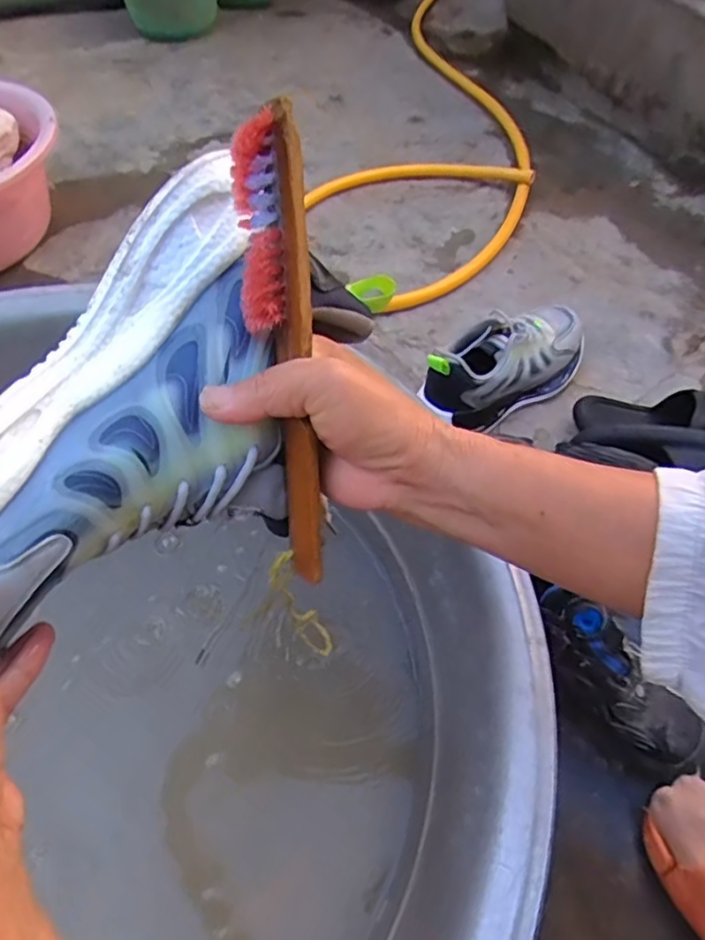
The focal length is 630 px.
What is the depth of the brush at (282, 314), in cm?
28.2
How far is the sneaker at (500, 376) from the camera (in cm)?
82.9
